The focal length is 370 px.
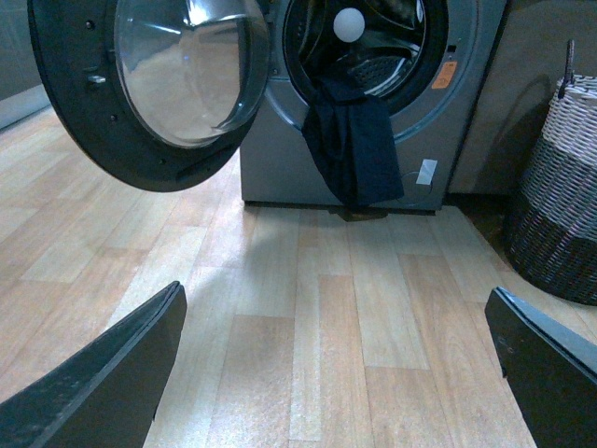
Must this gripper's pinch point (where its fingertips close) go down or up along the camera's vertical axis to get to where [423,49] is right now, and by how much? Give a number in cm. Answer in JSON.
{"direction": "up", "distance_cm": 46.7}

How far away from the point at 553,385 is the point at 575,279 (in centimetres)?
105.7

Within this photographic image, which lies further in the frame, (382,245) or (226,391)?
(382,245)

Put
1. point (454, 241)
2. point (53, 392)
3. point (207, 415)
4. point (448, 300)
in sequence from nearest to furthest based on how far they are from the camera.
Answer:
point (53, 392) < point (207, 415) < point (448, 300) < point (454, 241)

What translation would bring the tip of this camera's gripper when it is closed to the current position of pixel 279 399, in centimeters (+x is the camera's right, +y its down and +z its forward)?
(-4.3, 28.0, 54.8)

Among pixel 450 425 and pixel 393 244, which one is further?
pixel 393 244

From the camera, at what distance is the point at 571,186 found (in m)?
0.857

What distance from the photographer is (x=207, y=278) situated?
891 mm

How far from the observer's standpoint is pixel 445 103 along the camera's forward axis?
0.977m

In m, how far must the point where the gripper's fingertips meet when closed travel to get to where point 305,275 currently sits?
0.826

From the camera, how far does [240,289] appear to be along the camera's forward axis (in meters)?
0.870

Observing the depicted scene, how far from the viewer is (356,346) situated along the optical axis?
75.6cm

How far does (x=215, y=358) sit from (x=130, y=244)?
0.440 m

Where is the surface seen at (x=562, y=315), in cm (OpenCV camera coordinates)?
(61.4, 20.1, 85.8)

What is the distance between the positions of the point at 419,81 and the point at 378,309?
1.939 feet

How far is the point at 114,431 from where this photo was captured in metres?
0.072

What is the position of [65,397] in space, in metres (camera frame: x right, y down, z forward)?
(-0.039, 0.028, 0.062)

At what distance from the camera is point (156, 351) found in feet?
0.280

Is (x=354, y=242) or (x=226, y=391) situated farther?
(x=354, y=242)

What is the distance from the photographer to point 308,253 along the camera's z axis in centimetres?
99.1

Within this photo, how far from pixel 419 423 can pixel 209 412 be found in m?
0.355

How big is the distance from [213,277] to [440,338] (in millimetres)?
531

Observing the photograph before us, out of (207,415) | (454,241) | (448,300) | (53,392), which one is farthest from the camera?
(454,241)

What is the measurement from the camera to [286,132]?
1016 mm

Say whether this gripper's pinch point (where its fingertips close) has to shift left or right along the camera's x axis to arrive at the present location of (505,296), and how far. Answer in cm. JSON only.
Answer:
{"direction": "right", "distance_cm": 4.2}

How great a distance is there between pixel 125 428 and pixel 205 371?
664 mm

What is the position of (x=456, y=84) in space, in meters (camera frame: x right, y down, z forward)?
(0.404, -0.370, 0.944)
